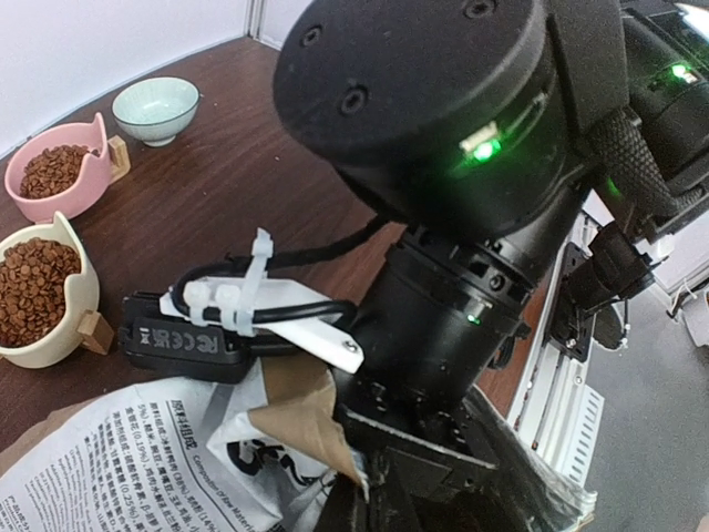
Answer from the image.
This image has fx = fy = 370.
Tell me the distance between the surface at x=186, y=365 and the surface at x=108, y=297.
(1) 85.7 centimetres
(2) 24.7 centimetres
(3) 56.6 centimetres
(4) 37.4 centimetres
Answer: (2)
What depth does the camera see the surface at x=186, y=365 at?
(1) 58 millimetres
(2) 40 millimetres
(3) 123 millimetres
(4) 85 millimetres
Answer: (3)
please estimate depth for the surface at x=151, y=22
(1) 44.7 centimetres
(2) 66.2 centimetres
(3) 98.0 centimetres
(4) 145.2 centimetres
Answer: (1)
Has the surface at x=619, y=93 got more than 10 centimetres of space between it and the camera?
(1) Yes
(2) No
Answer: (2)
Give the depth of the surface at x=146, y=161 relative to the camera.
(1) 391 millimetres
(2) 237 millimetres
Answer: (1)
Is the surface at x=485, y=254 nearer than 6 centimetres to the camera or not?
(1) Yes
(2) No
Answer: (2)
